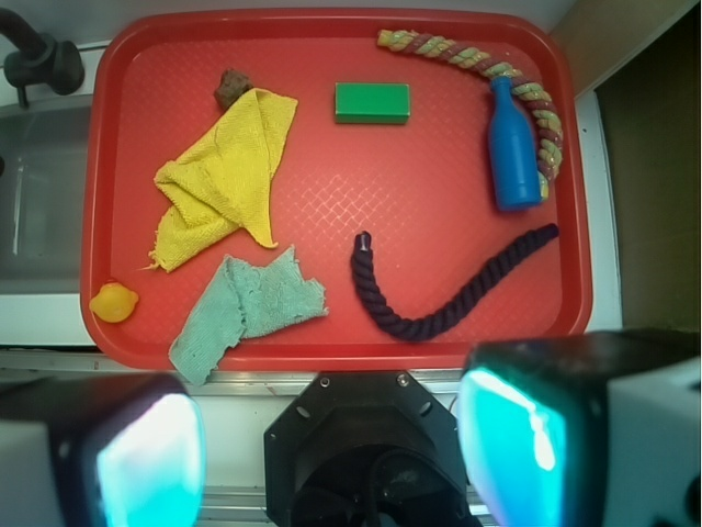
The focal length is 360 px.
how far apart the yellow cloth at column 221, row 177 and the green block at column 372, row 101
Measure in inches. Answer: Around 6 inches.
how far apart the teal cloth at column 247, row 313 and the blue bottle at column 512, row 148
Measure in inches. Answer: Around 10 inches.
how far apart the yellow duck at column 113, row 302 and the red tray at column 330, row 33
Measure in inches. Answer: Around 12 inches.
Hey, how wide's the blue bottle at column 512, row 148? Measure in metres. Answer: Around 0.04 metres.
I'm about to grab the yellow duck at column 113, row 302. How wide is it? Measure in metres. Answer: Around 0.03 metres.
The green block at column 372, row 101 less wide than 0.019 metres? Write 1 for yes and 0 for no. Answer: 0
